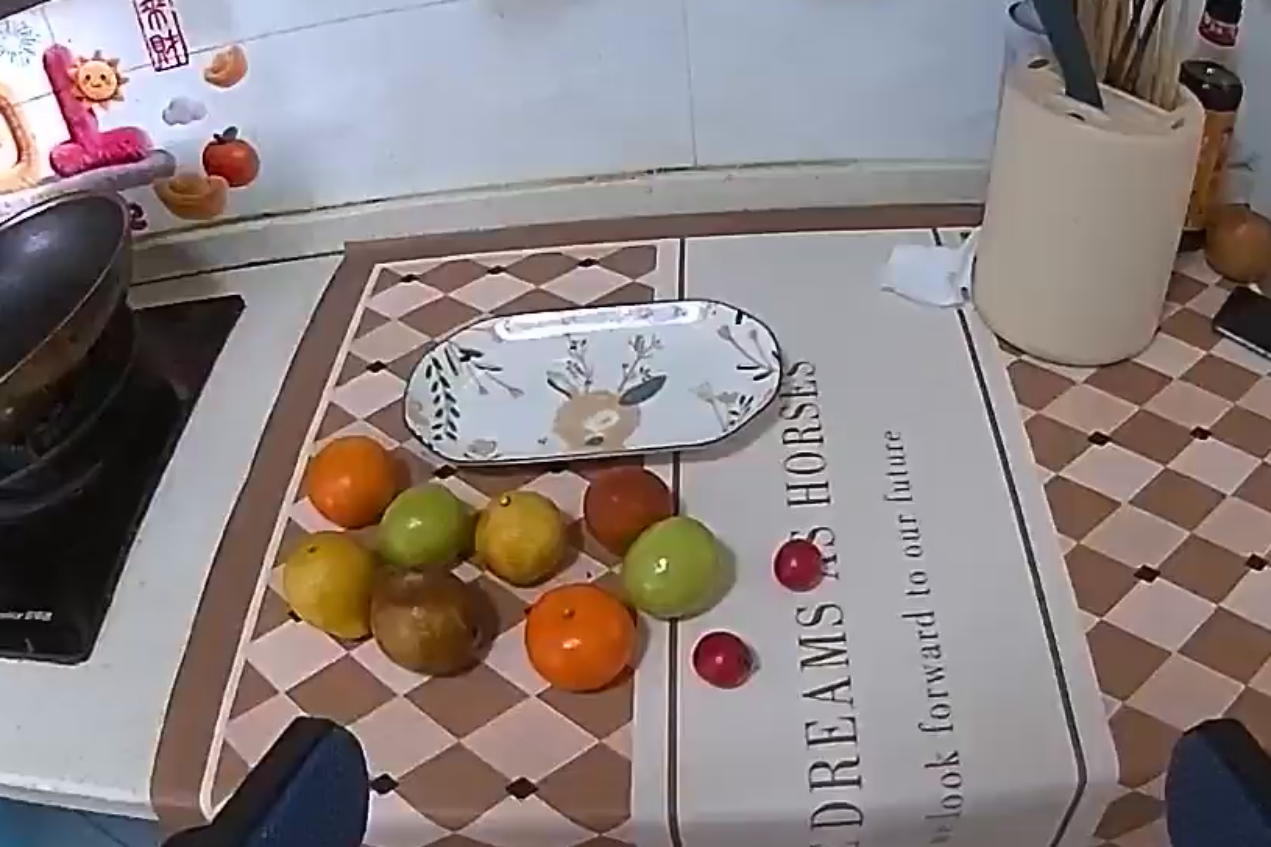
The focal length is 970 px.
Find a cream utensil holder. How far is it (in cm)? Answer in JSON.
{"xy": [1084, 216], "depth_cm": 61.7}
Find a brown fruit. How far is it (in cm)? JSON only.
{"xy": [1240, 240], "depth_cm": 75.1}
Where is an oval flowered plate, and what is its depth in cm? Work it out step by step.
Location: (590, 381)
Opposite edges: (403, 399), (783, 367)
Size in the image = sqrt((783 - 403)^2 + (399 - 367)^2) = 381 px
Real size: about 27.6 cm
Depth = focal length * real size / size in the image = 970 * 27.6 / 381 = 70.3 cm
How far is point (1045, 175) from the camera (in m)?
0.615
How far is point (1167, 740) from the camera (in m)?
0.495
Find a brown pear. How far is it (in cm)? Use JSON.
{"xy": [429, 621], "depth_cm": 50.9}
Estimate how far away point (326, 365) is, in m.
0.731
